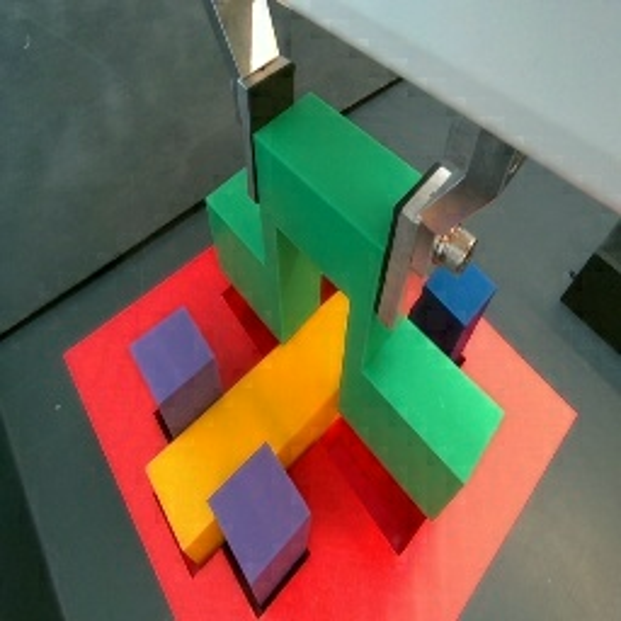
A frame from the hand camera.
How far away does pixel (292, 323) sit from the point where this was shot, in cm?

21.3cm

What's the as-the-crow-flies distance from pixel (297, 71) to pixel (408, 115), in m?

0.143m

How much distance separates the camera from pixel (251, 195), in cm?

16.3cm

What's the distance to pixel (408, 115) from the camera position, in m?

0.458m

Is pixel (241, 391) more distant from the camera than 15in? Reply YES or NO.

NO

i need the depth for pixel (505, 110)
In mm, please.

61mm

